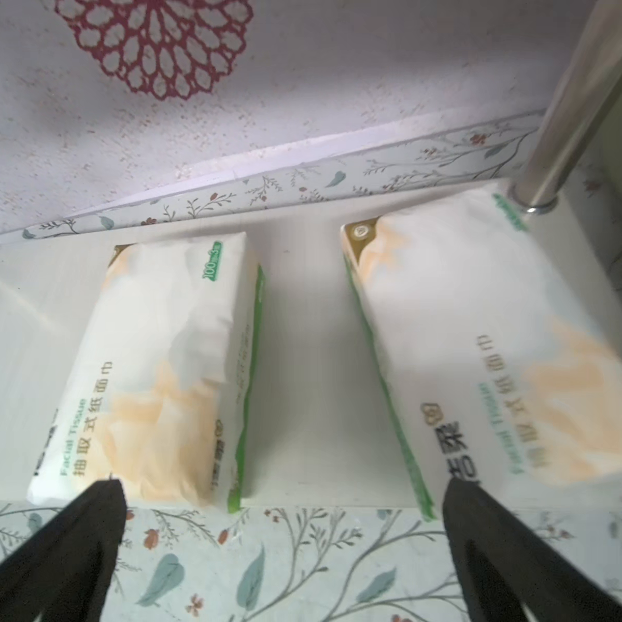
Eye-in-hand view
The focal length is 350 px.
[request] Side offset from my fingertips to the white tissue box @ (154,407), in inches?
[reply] 2.3 to the left
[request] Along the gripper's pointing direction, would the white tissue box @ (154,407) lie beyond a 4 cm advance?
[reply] Yes.
